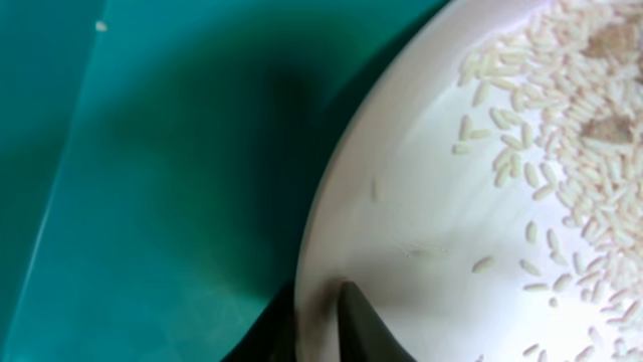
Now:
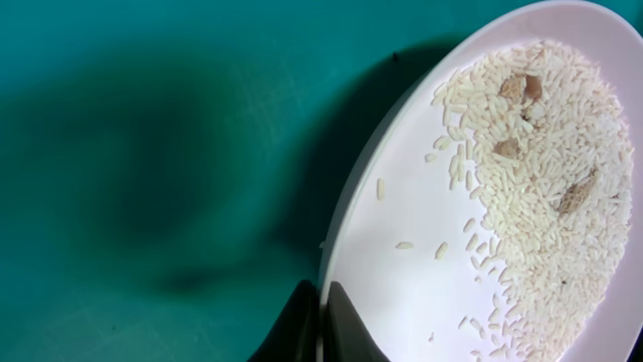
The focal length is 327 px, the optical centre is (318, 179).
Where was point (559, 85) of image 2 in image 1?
out of view
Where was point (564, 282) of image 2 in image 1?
out of view
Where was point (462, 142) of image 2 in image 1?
moved
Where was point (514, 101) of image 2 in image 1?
moved
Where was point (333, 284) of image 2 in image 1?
on the gripper
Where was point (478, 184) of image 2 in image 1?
moved
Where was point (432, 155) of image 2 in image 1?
moved
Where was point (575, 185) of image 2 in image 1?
out of view
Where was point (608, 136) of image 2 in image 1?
out of view
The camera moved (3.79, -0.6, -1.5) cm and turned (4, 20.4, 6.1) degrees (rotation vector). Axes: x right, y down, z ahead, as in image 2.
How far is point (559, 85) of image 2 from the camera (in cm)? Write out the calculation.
Match in image 1: out of view, so can't triangulate
Estimated depth ≈ 12.7 cm
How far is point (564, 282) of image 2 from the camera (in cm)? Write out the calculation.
Match in image 1: out of view, so can't triangulate
Estimated depth ≈ 14.3 cm
